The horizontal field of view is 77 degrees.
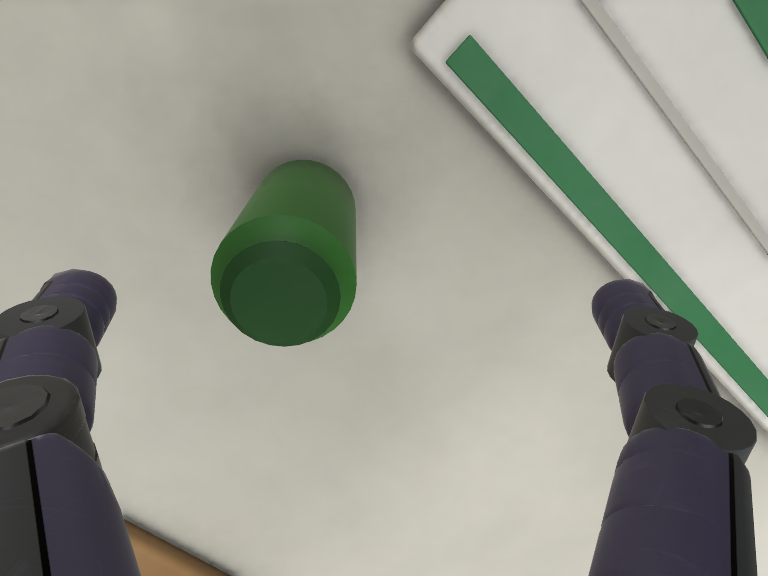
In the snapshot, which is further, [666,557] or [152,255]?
[152,255]

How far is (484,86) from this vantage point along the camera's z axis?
203 millimetres

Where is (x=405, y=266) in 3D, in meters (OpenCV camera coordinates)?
(0.011, -0.011, 0.255)

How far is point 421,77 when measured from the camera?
0.701 ft

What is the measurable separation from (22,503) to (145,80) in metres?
0.195

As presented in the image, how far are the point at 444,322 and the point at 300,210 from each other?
137 mm

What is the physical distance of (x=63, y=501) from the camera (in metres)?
0.064

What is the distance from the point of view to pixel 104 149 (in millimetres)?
220

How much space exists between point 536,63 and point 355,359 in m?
0.175

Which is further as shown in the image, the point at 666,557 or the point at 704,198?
the point at 704,198

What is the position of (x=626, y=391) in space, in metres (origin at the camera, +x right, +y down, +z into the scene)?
(0.051, 0.022, 0.101)

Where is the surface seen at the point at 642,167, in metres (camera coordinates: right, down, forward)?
(0.120, -0.056, 0.225)

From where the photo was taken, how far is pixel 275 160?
0.744 feet

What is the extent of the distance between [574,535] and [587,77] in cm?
32.1

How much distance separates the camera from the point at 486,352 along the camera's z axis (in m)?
0.283

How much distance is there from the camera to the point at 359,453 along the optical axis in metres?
0.314

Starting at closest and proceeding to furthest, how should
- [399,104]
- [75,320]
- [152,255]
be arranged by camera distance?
[75,320], [399,104], [152,255]

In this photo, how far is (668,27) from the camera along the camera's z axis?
199 millimetres

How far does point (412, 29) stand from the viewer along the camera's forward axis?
8.08 inches

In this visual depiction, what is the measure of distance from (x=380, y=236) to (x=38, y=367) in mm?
174

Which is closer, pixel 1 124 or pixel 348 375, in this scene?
pixel 1 124

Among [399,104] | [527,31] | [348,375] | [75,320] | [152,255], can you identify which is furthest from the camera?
[348,375]

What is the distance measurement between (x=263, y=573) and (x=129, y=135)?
319mm
